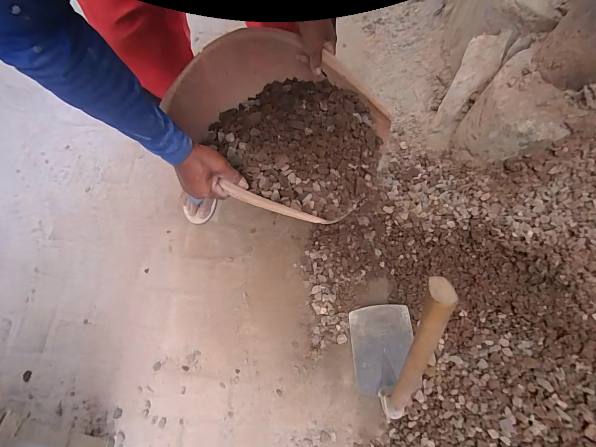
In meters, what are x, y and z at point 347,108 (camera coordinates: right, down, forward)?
(0.099, -0.230, 0.635)

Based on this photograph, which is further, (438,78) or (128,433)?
(438,78)

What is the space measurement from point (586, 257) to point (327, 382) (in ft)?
2.19

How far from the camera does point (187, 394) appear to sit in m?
0.86

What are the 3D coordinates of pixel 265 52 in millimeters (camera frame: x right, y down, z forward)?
(-75, -393, 725)

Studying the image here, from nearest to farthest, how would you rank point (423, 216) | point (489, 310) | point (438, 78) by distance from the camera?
point (489, 310) < point (423, 216) < point (438, 78)

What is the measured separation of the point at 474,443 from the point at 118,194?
1.22 m

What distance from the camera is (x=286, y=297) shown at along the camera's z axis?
93.7 centimetres

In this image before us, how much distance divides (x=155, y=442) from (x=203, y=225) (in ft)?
1.95

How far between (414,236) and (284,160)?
0.50 m

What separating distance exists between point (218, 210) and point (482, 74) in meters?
0.86

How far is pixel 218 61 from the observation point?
72.7cm

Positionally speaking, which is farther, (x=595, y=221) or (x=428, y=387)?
(x=428, y=387)

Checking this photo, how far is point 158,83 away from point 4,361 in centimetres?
90.2

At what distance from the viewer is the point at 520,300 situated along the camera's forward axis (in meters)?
0.75

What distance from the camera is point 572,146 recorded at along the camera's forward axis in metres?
0.73

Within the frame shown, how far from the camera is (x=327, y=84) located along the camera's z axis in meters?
0.67

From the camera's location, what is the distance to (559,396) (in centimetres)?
67.5

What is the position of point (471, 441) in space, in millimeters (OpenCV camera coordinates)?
(401, 505, 733)

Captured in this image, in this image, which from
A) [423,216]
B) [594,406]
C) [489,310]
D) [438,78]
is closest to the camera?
[594,406]

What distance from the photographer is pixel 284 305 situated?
92.9cm

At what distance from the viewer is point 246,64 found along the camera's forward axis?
74.2 cm

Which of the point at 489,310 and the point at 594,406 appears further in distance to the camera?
the point at 489,310
